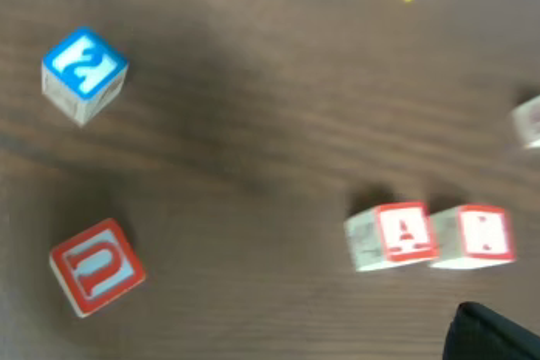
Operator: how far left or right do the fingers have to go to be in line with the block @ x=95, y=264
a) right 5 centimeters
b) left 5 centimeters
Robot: b)
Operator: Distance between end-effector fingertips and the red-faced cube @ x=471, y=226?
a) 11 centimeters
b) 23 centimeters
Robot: b)
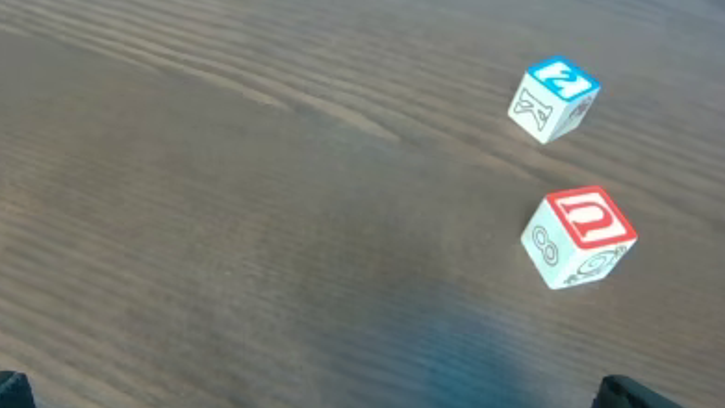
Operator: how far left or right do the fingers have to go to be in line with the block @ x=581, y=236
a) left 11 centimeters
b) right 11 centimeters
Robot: b)
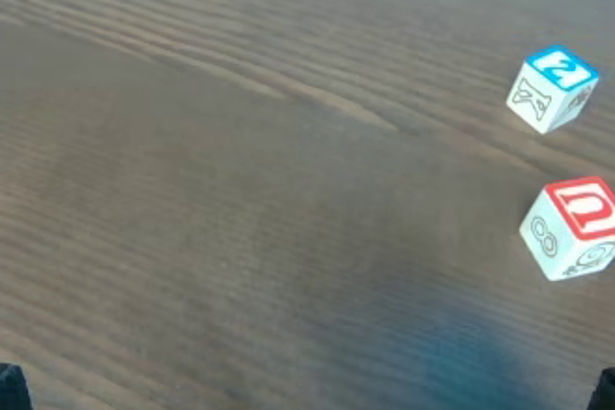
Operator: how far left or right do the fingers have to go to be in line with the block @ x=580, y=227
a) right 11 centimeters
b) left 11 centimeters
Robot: a)
